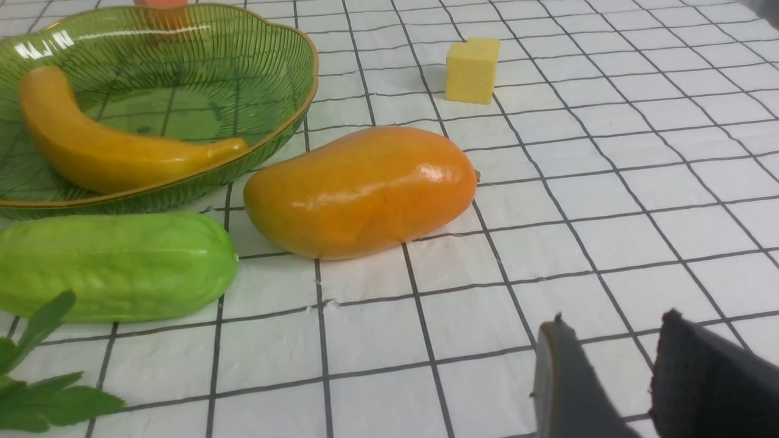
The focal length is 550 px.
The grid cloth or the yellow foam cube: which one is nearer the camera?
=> The grid cloth.
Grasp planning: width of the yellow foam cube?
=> 3.7 centimetres.
